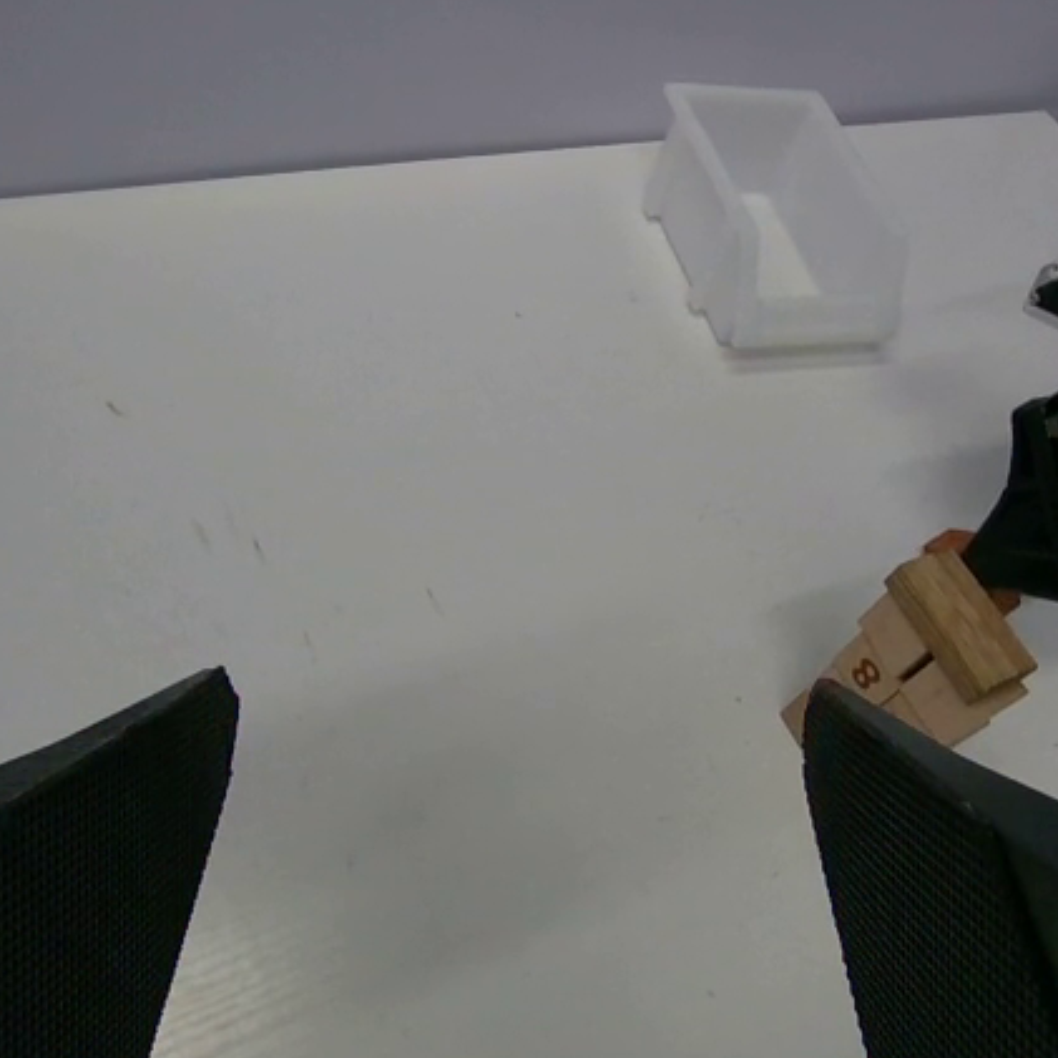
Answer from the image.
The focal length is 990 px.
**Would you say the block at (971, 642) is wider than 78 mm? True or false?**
False.

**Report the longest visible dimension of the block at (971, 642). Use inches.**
About 2.2 in.

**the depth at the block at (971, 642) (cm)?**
About 38.1 cm.

